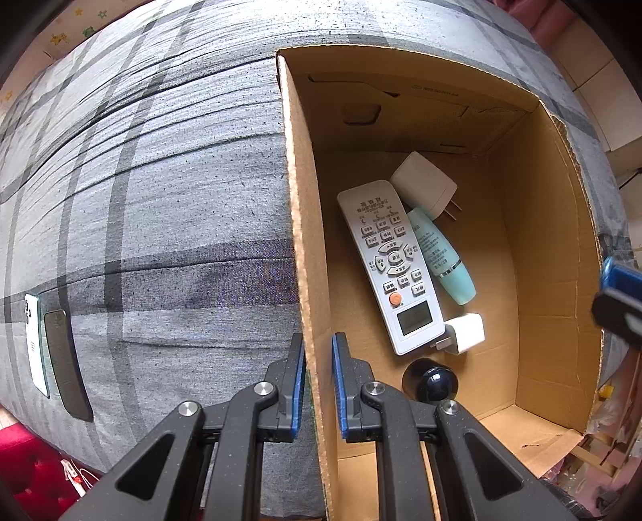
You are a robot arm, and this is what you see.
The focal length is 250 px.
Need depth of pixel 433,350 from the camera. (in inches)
7.5 in.
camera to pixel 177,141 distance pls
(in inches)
Estimated at 8.2 in.
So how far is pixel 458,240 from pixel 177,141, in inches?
Straight line: 12.0 in.
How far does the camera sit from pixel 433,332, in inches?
That's 7.0 in.
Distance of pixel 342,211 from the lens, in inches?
Estimated at 7.0 in.
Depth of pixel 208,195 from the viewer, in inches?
I'd say 8.0 in.
